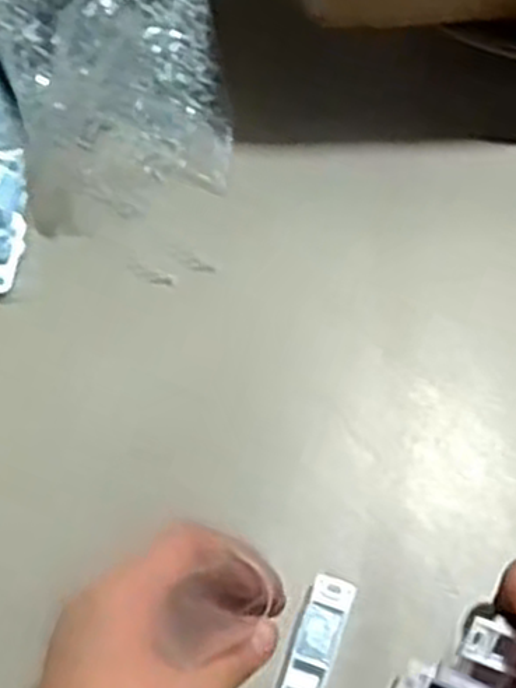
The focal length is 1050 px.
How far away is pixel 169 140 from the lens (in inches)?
24.23

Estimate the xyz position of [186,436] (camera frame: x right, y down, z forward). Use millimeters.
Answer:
(-39, 51, 575)

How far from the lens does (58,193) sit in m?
0.62

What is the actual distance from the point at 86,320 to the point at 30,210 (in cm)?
7.5

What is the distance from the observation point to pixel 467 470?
21.85 inches

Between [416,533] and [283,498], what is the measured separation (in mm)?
73

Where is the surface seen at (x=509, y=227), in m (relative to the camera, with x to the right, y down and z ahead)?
(0.141, -0.065, 0.579)

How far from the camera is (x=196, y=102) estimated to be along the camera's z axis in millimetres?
621

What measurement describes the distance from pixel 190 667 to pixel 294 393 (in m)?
0.20

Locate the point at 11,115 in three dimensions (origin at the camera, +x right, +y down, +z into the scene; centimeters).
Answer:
(-13.8, -12.9, 59.0)

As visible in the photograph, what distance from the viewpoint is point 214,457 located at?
0.57 metres

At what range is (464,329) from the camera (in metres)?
0.58

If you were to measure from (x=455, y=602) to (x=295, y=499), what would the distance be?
9.8cm

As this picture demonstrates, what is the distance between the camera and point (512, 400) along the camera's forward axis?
57.4 centimetres

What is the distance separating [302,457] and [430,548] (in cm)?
8.4

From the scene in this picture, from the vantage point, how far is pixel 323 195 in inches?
23.21

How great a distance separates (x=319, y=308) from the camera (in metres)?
0.58

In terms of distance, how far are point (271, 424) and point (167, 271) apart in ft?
0.34
